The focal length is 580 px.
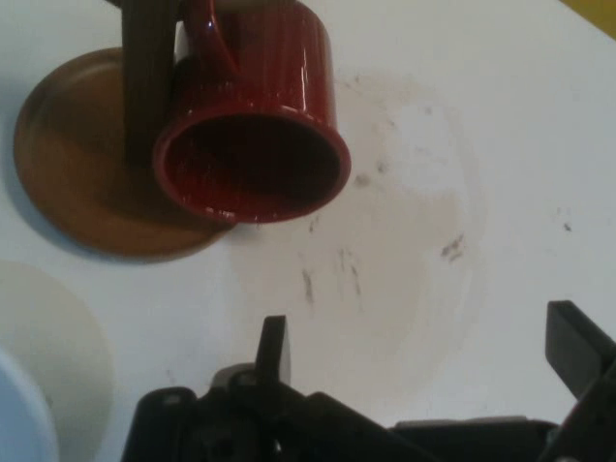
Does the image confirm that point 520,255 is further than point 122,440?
Yes

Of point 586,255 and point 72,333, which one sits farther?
point 586,255

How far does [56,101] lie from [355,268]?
0.693ft

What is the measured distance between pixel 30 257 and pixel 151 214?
6.9 cm

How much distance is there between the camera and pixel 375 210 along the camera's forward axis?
1.313 ft

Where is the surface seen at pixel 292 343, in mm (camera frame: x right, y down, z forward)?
(-9, 67, 348)

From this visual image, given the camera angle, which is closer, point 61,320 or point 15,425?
point 15,425

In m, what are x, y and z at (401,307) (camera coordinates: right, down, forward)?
(0.060, 0.049, 0.377)

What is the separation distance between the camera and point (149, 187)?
1.156ft

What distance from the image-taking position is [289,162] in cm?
33.7

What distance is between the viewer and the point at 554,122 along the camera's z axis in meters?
0.478

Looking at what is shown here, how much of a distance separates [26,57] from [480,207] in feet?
1.054

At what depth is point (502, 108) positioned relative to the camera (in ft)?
1.539

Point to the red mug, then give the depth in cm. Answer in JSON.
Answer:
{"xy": [253, 124], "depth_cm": 35.1}

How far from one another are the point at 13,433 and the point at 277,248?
174 mm

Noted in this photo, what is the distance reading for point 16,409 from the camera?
25.2 cm

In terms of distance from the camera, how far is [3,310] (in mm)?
314

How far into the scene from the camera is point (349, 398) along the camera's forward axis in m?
0.345
